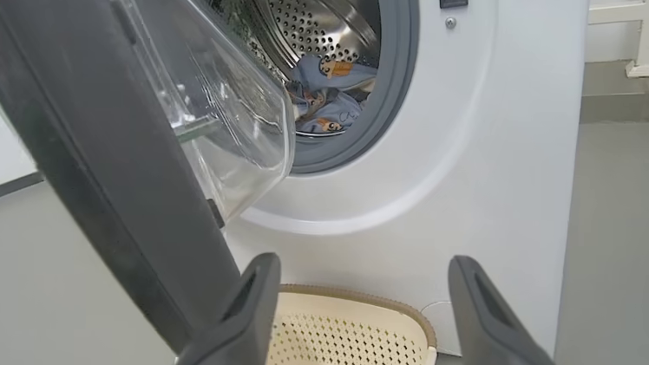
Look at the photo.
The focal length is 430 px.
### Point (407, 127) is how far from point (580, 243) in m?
0.456 m

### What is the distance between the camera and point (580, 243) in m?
0.660 m

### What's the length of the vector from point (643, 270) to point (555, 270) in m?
0.321 m

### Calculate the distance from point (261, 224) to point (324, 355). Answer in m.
0.206 m

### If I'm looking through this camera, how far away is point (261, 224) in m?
0.540 m

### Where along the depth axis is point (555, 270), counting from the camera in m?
0.392 m

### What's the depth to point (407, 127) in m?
0.400 m

